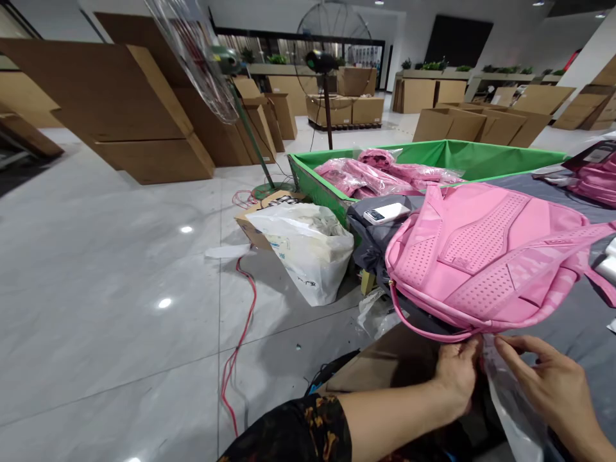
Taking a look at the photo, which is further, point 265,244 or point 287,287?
point 265,244

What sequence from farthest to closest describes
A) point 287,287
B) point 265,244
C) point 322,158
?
point 322,158
point 265,244
point 287,287

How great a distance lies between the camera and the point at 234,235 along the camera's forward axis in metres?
1.702

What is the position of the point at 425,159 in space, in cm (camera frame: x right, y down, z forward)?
(132.2, -108.5, 205.9)

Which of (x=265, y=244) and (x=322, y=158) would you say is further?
(x=322, y=158)

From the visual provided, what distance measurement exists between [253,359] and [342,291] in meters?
0.555

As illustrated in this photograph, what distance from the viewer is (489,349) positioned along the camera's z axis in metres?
0.252

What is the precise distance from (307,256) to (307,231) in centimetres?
16.9

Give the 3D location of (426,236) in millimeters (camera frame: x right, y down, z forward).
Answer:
(239, 15, 368)

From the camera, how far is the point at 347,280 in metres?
1.207

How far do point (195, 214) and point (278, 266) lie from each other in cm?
114.6

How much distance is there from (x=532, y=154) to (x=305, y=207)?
73.02 inches

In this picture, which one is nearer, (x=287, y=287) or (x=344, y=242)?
(x=344, y=242)

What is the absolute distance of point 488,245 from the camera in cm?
36.3

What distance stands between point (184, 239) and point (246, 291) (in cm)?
90.5

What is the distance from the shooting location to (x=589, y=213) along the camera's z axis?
504mm

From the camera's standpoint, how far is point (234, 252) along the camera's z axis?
1540 millimetres

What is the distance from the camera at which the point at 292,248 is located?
931 mm

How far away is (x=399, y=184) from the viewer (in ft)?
3.676

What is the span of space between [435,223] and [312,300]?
2.818 ft

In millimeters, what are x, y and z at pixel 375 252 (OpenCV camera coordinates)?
(191, 80, 546)

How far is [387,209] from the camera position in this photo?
1.974 ft

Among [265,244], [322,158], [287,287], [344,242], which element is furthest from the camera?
[322,158]
